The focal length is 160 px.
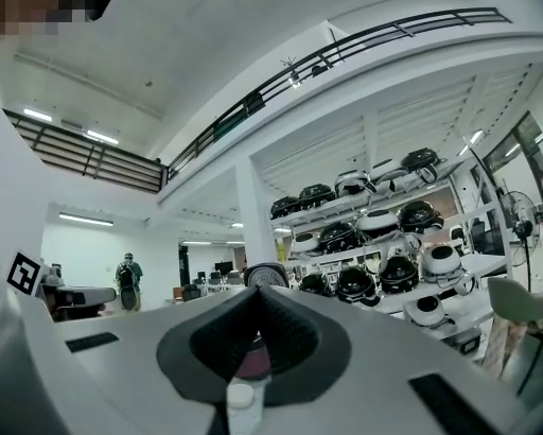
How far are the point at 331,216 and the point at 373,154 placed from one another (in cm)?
141.5

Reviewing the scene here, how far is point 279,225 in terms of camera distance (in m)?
1.823

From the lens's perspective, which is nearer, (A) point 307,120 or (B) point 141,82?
(A) point 307,120

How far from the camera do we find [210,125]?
2.654 meters

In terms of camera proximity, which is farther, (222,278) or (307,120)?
(222,278)

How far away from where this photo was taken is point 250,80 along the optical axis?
2.860 m

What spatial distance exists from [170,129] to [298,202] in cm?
444.8

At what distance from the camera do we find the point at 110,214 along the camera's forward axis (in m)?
3.006

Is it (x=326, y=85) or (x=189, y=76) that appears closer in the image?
(x=326, y=85)

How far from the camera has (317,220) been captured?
1974 millimetres

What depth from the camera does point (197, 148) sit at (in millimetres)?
2793

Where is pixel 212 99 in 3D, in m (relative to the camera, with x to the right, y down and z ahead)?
(-1.360, -2.813, 3.095)

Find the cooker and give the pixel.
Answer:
[442, 263]

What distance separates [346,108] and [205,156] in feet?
6.142

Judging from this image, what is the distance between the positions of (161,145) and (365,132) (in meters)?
5.241

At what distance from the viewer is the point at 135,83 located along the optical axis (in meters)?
2.472

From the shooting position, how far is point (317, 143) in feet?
7.063

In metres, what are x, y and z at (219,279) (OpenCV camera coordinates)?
(-2.083, 2.524, 6.041)
